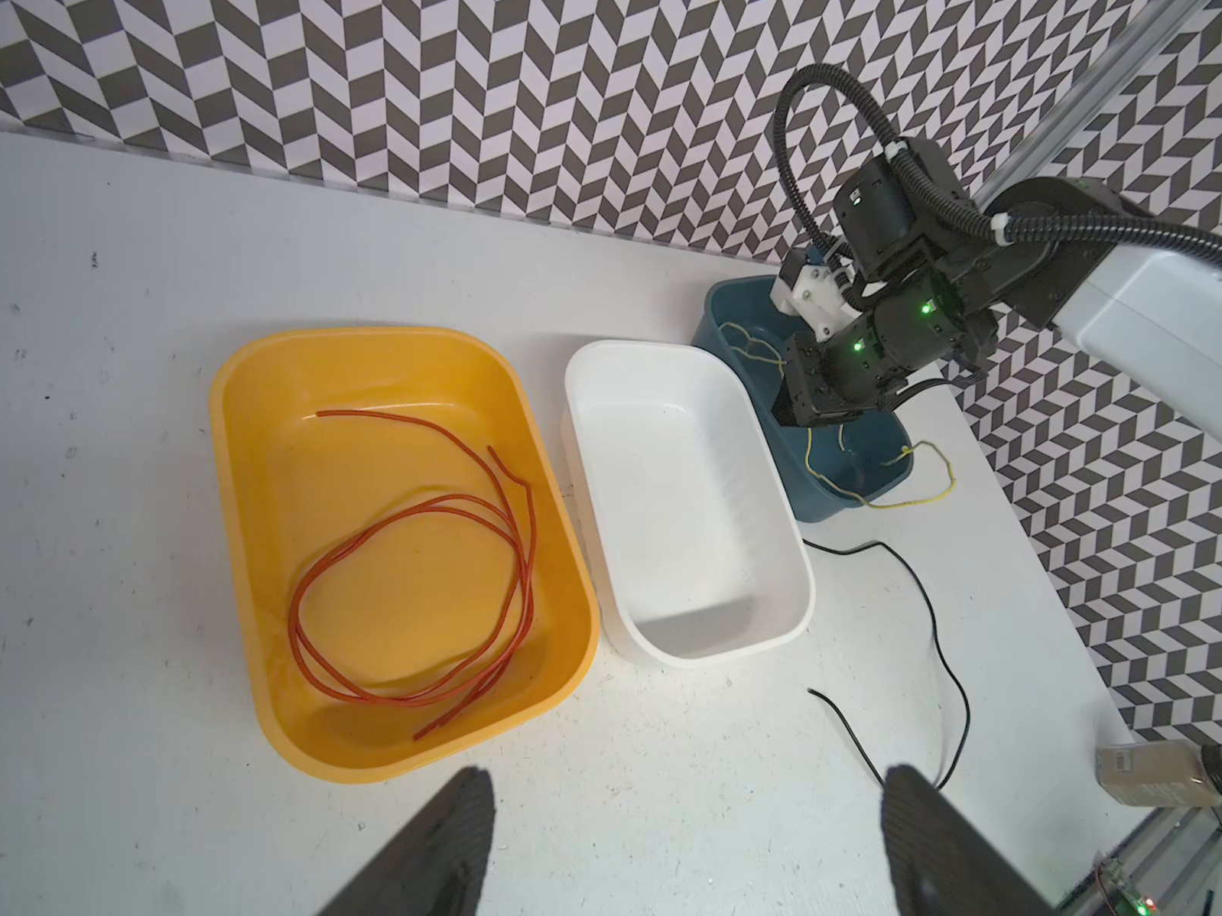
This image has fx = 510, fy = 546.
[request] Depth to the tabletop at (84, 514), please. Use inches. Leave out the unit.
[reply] 11.4
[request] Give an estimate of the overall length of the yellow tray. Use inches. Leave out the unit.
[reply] 10.3
